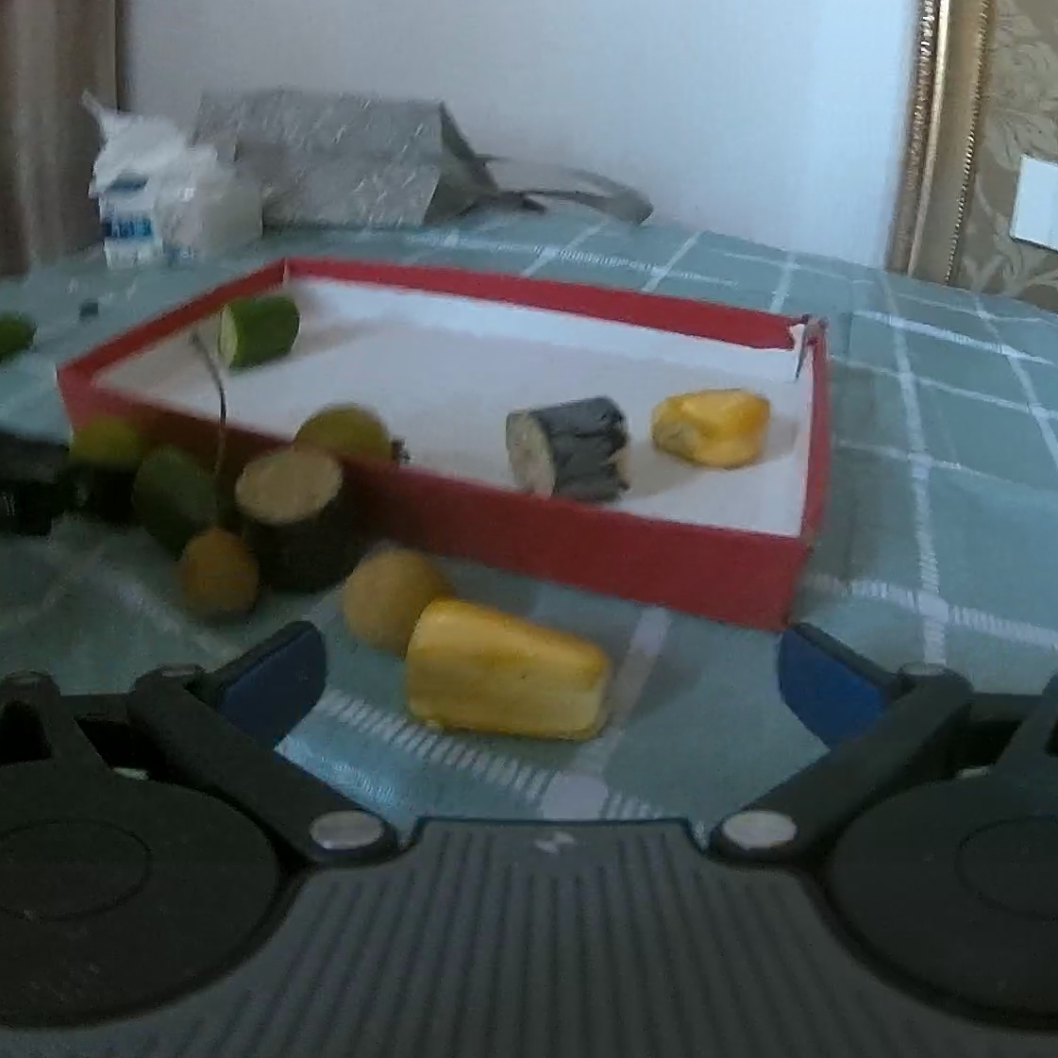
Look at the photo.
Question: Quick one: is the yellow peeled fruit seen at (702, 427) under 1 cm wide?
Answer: No

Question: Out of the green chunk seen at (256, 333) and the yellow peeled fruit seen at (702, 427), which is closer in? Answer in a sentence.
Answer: Of the green chunk seen at (256, 333) and the yellow peeled fruit seen at (702, 427), nearest the camera position is the yellow peeled fruit.

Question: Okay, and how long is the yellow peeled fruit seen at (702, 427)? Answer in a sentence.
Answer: From one end to the other, the yellow peeled fruit seen at (702, 427) is roughly 4.7 cm.

